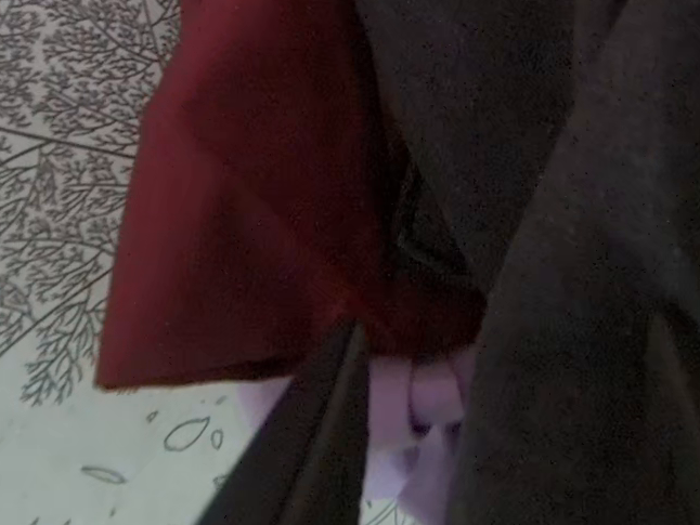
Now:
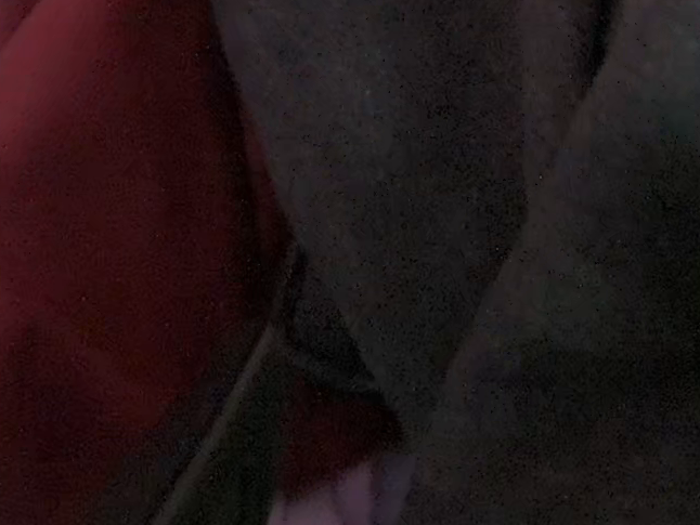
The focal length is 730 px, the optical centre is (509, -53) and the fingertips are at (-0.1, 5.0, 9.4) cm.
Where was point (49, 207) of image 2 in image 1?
[240, 111]
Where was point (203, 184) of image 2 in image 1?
[347, 104]
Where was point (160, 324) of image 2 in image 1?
[318, 206]
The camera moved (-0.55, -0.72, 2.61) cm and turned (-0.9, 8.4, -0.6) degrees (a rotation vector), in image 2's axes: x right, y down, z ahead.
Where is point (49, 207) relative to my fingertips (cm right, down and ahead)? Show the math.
Same point in image 1: (240, 111)
Lens distortion: small
Corrected for the turn = (240, 111) rotated by (0.9, -8.4, 0.6) degrees = (110, 106)
Shift in y = 106 - 207 = -101 px
Pixels from centre = 106 - (-53) = 159 px
Depth = (focal length × move down - pixels from centre × move ahead) / shift = (730 × (-0.72) - 159 × 2.61) / (-101) = (-525.6 - 414.99) / (-101) = -940.59 / (-101) = 9.3 cm
Right of the camera ≈ -5.9 cm
Down from the camera ≈ 3.1 cm
From the fingertips = (right, down, depth) - fingertips = (-5.9, 3.1, 9.3) - (-0.1, 5.0, 9.4) = (-5.8, -1.9, -0.1) cm
Is that point where the fingertips would close? no
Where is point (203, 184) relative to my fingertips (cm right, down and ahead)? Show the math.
Same point in image 1: (347, 104)
Lens distortion: small
Corrected for the turn = (347, 104) rotated by (0.9, -8.4, 0.6) degrees = (229, 96)
Shift in y = 96 - 184 = -88 px
Pixels from centre = 96 - (-53) = 149 px
Depth = (focal length × move down - pixels from centre × move ahead) / shift = (730 × (-0.72) - 149 × 2.61) / (-88) = (-525.6 - 388.89) / (-88) = -914.49 / (-88) = 10.4 cm
Right of the camera ≈ -4.4 cm
Down from the camera ≈ 3.2 cm
From the fingertips = (right, down, depth) - fingertips = (-4.4, 3.2, 10.4) - (-0.1, 5.0, 9.4) = (-4.3, -1.8, 1.0) cm
Is that point where the fingertips would close? no
